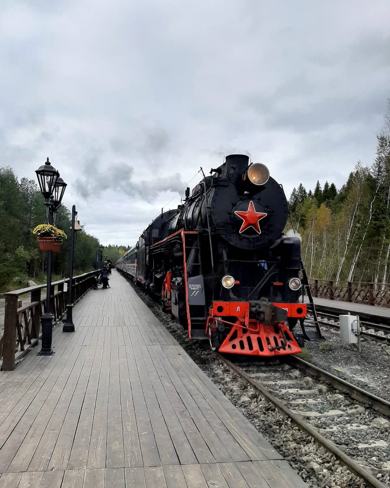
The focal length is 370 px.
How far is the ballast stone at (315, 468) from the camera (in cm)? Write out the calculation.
Endpoints: (306, 464), (322, 471)
Physical span ≈ 13.5 cm
Apparent span = √((322 - 306)² + (471 - 464)²) = 17 px
Depth = focal length · physical span / apparent span = 370 · 13.5 / 17 = 293.8 cm
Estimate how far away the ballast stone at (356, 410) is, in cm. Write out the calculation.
Endpoints: (345, 410), (365, 408)
Physical span ≈ 21.3 cm
Apparent span = √((365 - 345)² + (410 - 408)²) = 20 px
Depth = focal length · physical span / apparent span = 370 · 21.3 / 20 = 394.1 cm
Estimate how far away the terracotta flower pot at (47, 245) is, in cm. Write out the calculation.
Endpoints: (37, 239), (55, 239)
Physical span ≈ 28.9 cm
Apparent span = 55 - 37 = 18 px
Depth = focal length · physical span / apparent span = 370 · 28.9 / 18 = 594.1 cm
